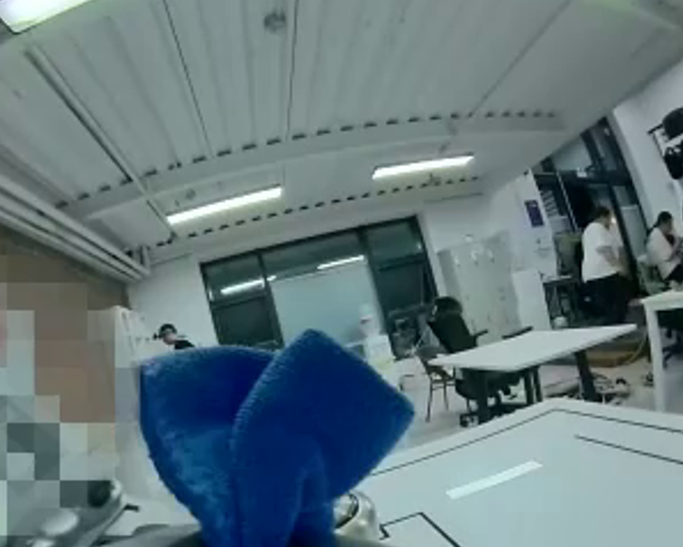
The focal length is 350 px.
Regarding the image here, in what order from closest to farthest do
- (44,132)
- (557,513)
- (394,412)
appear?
(394,412) < (557,513) < (44,132)

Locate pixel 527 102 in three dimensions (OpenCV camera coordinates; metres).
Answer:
(2.045, -1.885, 3.683)

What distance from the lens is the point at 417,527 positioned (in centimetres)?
29.0

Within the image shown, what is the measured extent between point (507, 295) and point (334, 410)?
17.689ft

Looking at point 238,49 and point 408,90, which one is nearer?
point 238,49

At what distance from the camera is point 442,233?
4978mm

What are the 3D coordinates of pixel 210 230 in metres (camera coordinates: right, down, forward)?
(-1.697, -0.614, 4.424)

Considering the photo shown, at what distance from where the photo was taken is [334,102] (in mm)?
3011

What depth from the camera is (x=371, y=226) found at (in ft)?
16.11

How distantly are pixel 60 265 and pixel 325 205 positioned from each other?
10.866 feet

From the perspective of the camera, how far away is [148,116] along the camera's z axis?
91.09 inches

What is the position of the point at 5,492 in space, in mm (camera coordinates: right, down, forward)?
(-136, 85, 79)

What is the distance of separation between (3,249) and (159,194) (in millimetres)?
1477

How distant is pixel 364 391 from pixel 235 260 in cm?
455.2

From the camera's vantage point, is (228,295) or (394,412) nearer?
(394,412)

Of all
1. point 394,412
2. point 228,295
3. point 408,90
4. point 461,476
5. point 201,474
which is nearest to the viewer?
point 201,474

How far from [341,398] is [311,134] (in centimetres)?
356.1

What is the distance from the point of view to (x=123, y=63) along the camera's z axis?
5.848 feet

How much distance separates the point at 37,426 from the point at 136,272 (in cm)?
450.2

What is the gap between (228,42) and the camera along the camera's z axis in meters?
2.03

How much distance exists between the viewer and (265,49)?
7.217 ft

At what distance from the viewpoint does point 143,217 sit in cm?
352.5

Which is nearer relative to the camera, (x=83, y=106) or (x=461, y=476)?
(x=461, y=476)
